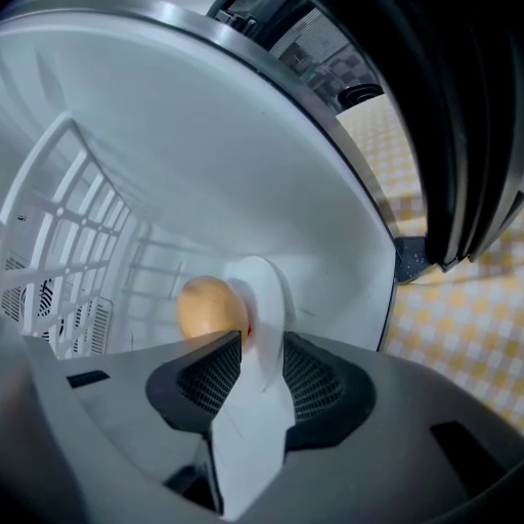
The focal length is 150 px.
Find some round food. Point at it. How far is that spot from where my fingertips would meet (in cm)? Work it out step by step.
Where the fingertips would meet: at (249, 331), depth ~ 10.7 cm
Round food: at (208, 308), depth ~ 10.3 cm
Forward = object depth - fingertip depth = 10.3 - 10.7 = -0.4 cm
Right of the fingertips ~ -2.9 cm
Down from the fingertips ~ -1.8 cm
Straight-line distance = sqrt(forward**2 + right**2 + down**2) = sqrt((-0.4)**2 + (-2.9)**2 + (-1.8)**2) = 3.4 cm
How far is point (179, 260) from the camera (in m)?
0.191
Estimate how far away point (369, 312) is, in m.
0.076
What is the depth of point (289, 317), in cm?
12.0
